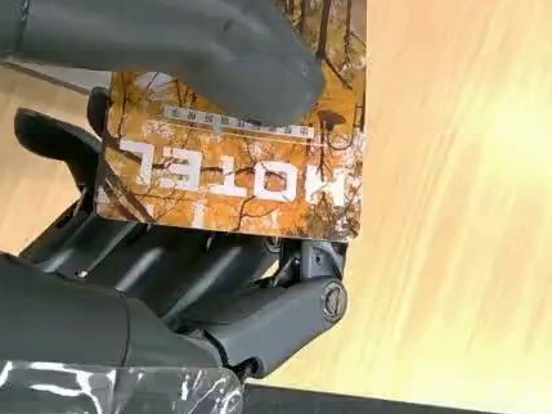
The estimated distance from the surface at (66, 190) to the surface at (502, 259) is 0.300m.
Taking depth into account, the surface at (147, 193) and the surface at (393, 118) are 0.225m apart.
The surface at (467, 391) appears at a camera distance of 0.391m.
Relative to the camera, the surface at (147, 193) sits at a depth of 0.113m.
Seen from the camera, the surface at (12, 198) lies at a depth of 0.213m.
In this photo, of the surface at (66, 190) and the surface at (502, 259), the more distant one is the surface at (502, 259).
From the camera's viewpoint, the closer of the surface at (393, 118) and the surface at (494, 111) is the surface at (393, 118).
